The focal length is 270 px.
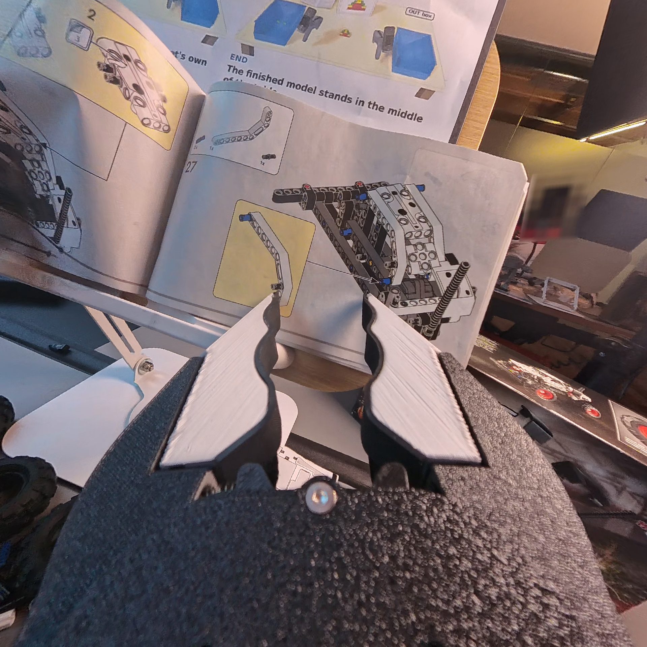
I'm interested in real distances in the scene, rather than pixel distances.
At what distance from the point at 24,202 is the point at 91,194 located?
0.04 meters

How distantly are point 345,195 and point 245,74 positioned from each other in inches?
3.92

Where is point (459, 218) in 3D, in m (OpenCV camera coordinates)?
(0.072, -0.056, 0.145)

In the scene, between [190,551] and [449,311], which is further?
[449,311]

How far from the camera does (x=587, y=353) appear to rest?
1.46 meters

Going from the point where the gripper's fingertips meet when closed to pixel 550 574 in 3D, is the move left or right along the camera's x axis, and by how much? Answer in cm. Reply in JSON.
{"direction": "right", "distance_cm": 3.8}

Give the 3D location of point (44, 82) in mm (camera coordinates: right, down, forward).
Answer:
(-132, -114, 128)

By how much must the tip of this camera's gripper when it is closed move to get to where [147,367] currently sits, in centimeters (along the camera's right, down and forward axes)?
(-19.9, 6.4, 15.4)

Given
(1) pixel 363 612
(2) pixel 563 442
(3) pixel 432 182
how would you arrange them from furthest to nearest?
(2) pixel 563 442
(3) pixel 432 182
(1) pixel 363 612

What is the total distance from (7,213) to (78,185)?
0.05 m

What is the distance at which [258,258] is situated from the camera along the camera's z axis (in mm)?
149

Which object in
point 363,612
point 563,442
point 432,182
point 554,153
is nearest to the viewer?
point 363,612

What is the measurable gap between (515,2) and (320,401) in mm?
3812

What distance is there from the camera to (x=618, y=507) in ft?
0.65

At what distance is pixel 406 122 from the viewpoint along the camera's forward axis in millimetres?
152

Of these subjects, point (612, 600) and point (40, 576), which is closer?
point (40, 576)

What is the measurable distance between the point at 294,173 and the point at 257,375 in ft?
0.38

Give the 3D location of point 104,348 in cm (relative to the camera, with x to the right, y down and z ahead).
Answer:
(-27.7, 3.2, 34.3)

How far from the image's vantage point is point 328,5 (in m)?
0.16

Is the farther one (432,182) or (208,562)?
(432,182)

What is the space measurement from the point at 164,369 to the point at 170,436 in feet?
1.01

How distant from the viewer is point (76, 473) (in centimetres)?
21.9

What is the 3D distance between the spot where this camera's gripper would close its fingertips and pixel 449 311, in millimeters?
69

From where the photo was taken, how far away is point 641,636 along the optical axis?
8.65 inches

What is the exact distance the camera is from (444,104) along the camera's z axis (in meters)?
0.15

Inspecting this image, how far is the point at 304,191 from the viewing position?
0.15 m

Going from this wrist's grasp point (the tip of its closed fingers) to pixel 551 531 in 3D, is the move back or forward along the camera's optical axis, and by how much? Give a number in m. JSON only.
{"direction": "back", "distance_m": 0.102}
